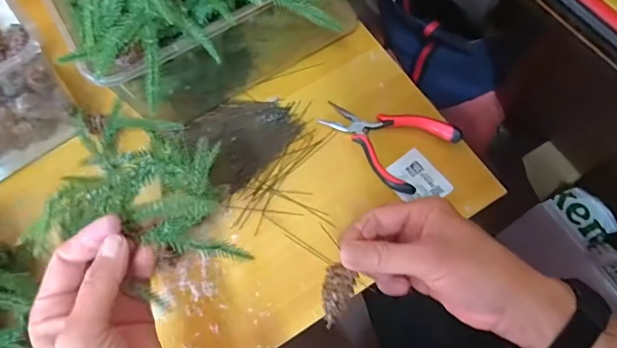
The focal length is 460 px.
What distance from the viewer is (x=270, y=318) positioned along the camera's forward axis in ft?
1.404

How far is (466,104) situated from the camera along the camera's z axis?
0.877m

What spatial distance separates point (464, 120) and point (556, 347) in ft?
2.217

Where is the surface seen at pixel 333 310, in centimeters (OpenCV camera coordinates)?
(1.6, 8.7, 29.7)

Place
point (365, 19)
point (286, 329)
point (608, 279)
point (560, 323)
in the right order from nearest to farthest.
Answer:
point (560, 323), point (286, 329), point (608, 279), point (365, 19)

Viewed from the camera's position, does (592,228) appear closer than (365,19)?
Yes

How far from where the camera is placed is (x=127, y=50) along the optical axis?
1.178ft

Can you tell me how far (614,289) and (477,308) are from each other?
52.0cm

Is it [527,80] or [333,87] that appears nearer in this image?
[333,87]

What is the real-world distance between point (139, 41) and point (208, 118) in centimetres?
15.8

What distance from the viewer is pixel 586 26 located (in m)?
0.356

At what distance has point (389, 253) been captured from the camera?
0.295 m

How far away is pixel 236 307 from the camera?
0.433 meters

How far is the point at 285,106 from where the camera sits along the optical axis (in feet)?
1.678

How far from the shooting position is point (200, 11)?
40.3cm

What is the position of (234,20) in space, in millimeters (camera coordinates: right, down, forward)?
(-60, -124, 375)

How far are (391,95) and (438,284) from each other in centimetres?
27.1

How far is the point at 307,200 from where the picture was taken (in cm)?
46.7

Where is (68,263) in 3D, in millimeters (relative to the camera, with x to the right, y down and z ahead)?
(-143, 53, 277)

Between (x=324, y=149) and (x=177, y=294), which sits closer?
(x=177, y=294)

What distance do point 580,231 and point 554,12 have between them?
441 millimetres

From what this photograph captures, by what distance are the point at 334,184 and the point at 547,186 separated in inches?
17.23

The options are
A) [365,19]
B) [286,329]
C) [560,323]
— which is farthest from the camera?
[365,19]
